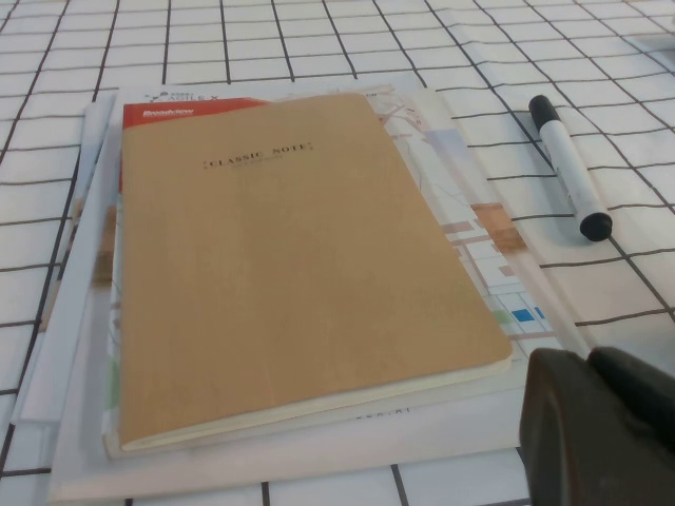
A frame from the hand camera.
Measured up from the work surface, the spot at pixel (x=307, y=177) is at 37 mm.
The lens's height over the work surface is 214 mm.
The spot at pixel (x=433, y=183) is 24 mm above the work surface.
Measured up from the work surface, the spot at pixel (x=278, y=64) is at 0 mm.
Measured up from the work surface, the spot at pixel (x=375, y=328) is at 34 mm.
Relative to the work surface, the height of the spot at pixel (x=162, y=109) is 28 mm.
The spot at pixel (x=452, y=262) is 35 mm above the work surface.
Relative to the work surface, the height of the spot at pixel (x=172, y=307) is 32 mm.
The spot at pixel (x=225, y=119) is 36 mm above the work surface.
